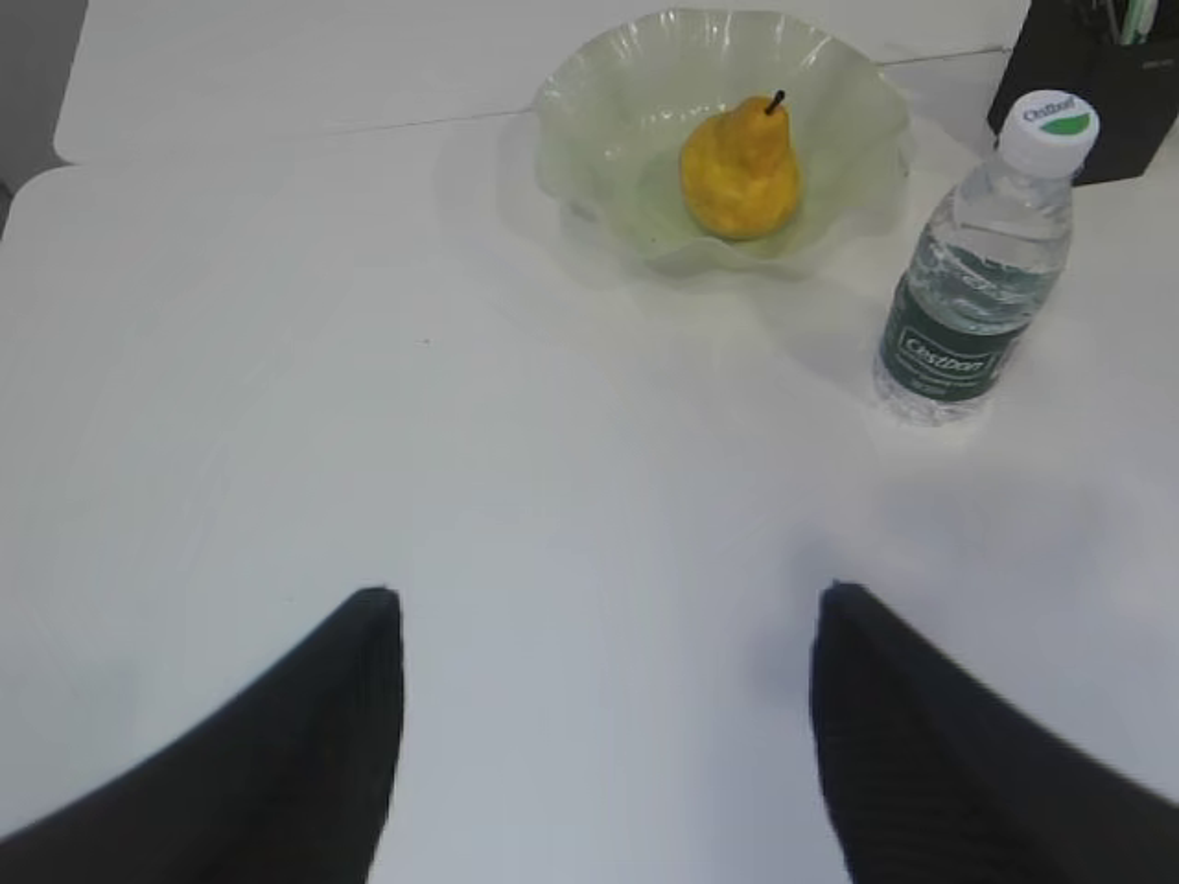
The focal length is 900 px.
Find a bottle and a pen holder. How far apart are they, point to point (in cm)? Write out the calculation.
Bottle: at (992, 247), depth ≈ 37.2 cm
Pen holder: at (1062, 50), depth ≈ 51.0 cm
Gap in the image plane ≈ 16.7 cm
Depth gap = 51.0 − 37.2 = 13.8 cm
Total distance = √(gap in the image plane² + depth gap²) = √(16.7² + 13.8²) = 21.7 cm
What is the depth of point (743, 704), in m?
0.396
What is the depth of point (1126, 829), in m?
0.067
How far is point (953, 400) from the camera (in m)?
0.442
